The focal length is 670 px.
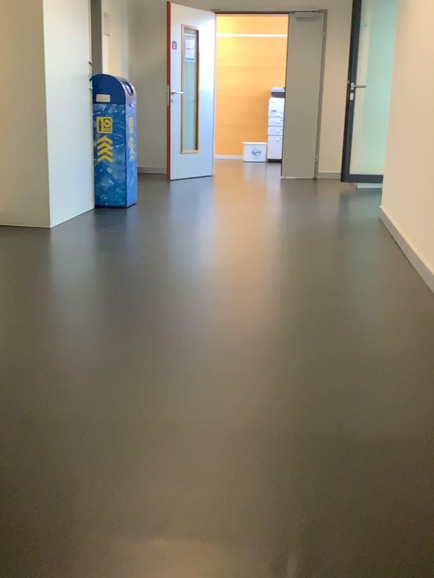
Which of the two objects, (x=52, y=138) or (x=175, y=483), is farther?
(x=52, y=138)

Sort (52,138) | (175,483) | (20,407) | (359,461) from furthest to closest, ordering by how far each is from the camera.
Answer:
(52,138)
(20,407)
(359,461)
(175,483)

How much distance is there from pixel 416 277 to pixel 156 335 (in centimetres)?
152

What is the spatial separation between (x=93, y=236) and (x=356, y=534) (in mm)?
3296

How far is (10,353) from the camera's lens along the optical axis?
2.24 m

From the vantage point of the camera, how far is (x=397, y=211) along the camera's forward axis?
163 inches

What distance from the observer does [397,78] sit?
401 centimetres

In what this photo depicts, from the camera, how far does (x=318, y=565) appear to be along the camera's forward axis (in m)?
1.23

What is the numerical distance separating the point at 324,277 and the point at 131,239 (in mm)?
1422

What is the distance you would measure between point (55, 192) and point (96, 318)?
7.62 ft

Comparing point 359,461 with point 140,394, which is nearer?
point 359,461

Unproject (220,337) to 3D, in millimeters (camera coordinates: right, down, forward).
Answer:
(11, 177, 2451)

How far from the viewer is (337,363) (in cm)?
223

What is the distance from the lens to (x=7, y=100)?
437 cm

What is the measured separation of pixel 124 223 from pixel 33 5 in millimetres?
1554

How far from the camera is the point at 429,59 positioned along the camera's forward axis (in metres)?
3.62

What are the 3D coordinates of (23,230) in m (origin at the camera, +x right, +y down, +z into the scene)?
(-1.31, -0.40, 4.55)

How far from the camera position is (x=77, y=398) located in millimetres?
1912

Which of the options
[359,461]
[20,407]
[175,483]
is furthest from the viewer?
[20,407]

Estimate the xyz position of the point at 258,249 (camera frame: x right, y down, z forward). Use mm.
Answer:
(240, -232, 3918)

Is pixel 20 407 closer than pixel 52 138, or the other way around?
pixel 20 407

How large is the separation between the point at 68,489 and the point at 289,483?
479 millimetres

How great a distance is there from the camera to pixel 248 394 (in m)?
1.97
